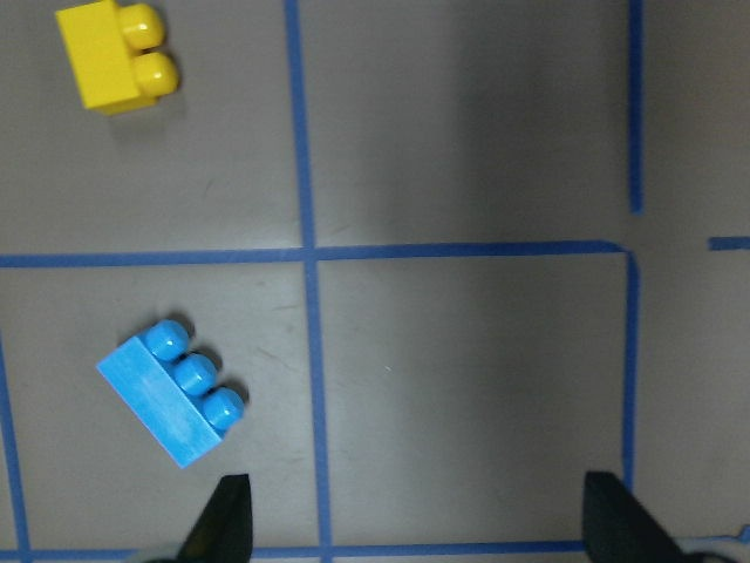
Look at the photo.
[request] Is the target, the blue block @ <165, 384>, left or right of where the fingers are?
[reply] left
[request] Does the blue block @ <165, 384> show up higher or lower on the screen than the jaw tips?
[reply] higher
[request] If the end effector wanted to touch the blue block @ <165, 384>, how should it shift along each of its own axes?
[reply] left by 0.159 m, down by 0.035 m and forward by 0.206 m
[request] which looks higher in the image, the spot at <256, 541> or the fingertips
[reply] the fingertips
